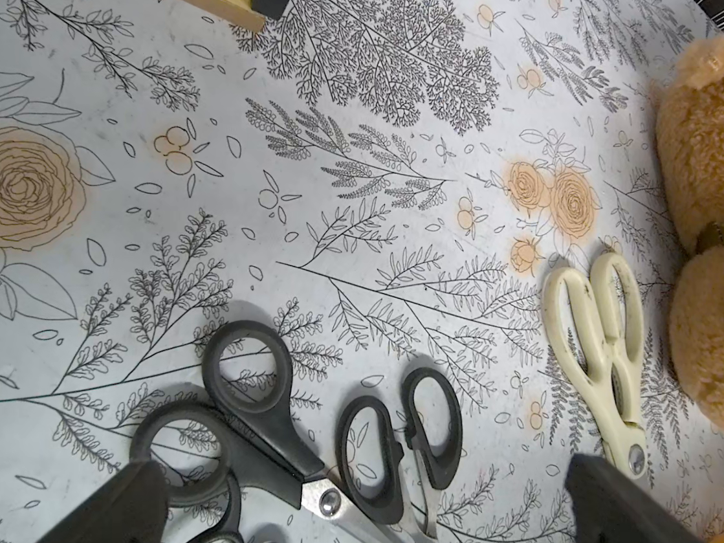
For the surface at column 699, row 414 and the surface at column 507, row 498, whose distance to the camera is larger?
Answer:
the surface at column 699, row 414
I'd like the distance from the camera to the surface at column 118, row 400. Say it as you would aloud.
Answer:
fifteen centimetres
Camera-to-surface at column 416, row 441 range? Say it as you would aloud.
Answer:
twenty-one centimetres
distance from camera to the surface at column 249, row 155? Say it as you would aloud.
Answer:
eighteen centimetres
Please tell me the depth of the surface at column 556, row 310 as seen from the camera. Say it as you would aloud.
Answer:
twenty-five centimetres
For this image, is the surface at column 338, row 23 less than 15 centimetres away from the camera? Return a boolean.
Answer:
false
